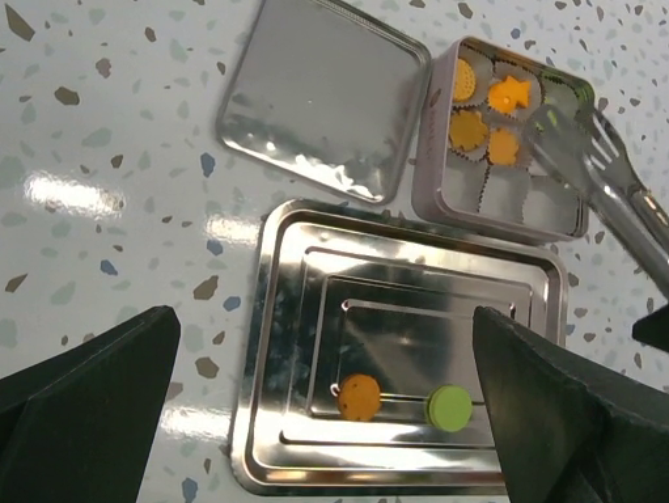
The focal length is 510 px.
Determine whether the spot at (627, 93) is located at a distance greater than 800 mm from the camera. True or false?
false
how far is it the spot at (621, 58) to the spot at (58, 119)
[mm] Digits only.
657
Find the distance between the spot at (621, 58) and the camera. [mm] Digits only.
640
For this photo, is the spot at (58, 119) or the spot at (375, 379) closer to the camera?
spot at (58, 119)
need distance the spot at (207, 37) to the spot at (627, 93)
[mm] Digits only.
529
